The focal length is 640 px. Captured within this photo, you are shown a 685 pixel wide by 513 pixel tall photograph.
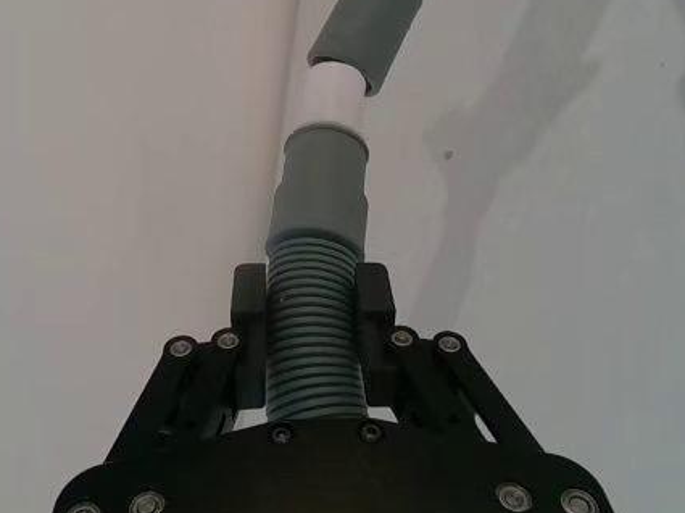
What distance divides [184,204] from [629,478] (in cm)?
36.4

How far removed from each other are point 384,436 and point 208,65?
0.491 m

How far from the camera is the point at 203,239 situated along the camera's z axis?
0.504 metres

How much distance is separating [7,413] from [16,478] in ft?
0.122

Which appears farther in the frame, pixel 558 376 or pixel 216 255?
pixel 216 255

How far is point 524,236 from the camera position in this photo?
304 mm

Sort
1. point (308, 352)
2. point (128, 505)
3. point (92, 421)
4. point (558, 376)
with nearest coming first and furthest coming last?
point (128, 505), point (308, 352), point (558, 376), point (92, 421)

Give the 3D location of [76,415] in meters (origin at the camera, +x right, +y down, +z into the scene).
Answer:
(-0.169, 0.101, 0.397)

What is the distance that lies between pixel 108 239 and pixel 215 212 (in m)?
0.103

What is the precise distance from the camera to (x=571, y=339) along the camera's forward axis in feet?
0.894

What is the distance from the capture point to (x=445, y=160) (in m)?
0.353

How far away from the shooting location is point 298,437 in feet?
0.356

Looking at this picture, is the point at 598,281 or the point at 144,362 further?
the point at 144,362

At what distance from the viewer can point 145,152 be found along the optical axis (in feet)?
1.570

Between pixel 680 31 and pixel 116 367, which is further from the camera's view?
pixel 116 367

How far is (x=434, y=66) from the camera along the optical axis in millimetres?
386

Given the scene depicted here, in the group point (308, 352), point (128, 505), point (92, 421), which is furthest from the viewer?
point (92, 421)

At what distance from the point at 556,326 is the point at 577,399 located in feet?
0.103

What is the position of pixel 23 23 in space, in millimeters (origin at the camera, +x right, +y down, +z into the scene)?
(-227, -166, 424)

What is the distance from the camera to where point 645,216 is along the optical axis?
271 mm

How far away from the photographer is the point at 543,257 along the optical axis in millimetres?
294

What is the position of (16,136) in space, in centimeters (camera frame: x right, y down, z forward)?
(-21.8, -8.0, 40.3)

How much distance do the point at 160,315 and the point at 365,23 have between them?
0.326m
